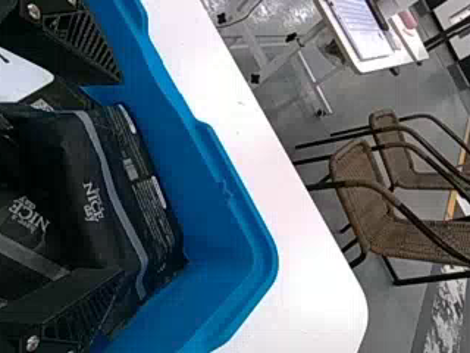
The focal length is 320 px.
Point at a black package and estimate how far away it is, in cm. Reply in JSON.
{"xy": [85, 162], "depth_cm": 17.7}
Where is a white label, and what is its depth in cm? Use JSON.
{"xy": [8, 77], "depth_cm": 19.4}
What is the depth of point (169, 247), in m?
0.228
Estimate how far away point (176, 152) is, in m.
0.234
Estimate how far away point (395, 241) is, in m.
1.209
